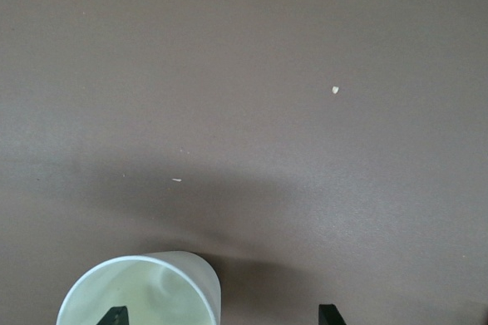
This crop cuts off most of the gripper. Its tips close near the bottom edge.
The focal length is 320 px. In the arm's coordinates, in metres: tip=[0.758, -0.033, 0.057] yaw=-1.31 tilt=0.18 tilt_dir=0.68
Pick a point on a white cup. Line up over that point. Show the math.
White cup: pixel (151, 307)
Spot straight below the gripper: (223, 309)
Gap right in the picture ≈ -0.058 m
Gap up in the picture ≈ -0.018 m
Picture right, in the arm's axes = (cos(yaw), sin(yaw)) = (cos(-1.31), sin(-1.31)) = (0.258, -0.966)
Picture up, in the arm's axes = (-sin(yaw), cos(yaw)) = (0.966, 0.258)
Move = gap right × picture right + gap up × picture up = -0.058 × (0.258, -0.966) + (-0.018) × (0.966, 0.258) = (-0.032, 0.051) m
Target = tip + move = (0.758, -0.033) + (-0.032, 0.051) = (0.726, 0.018) m
Distance to move = √((-0.032)² + 0.051²) = 0.060 m
Lined up to begin with (within 0.02 m)? 0.060 ≥ 0.02, so no
